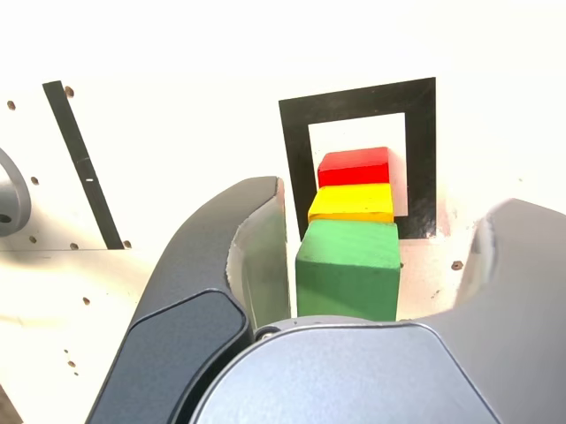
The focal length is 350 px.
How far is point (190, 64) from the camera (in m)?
0.23
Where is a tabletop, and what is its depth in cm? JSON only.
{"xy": [194, 89], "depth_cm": 24.1}
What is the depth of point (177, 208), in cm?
28.5
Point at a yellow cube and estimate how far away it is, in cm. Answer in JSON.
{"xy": [351, 202], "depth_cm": 17.4}
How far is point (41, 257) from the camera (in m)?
0.35
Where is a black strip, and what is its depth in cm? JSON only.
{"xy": [82, 162], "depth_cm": 29.2}
